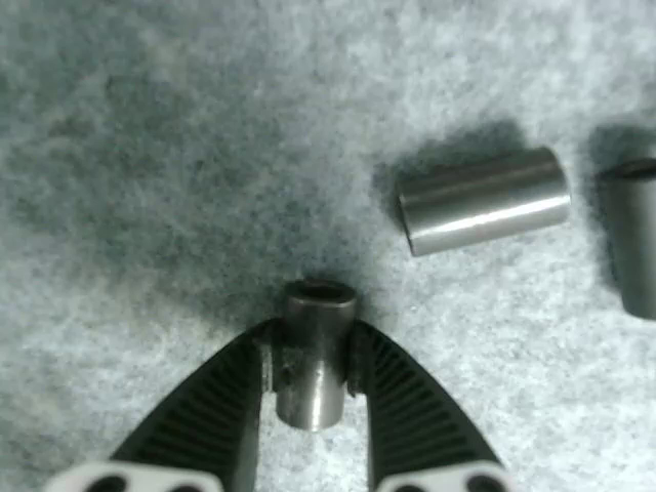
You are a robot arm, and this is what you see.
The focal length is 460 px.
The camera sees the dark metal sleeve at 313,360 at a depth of 10.7 cm.
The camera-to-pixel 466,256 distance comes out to 11.3 cm.
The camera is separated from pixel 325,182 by 10.8 cm.
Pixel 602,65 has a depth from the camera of 9.9 cm.
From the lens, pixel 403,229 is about 11.1 cm away.
